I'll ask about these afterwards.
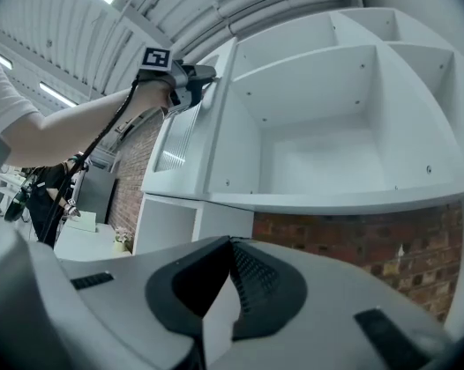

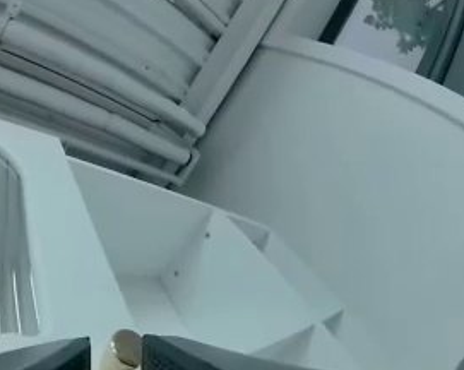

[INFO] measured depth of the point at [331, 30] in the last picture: 1.614 meters
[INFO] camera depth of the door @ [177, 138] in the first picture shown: 0.362 meters
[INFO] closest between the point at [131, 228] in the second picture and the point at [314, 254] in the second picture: the point at [131, 228] in the second picture
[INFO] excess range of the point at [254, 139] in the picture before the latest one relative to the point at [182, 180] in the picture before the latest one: 0.175 meters
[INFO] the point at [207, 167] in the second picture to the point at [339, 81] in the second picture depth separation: 0.281 meters
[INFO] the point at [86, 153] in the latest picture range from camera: 0.953 meters
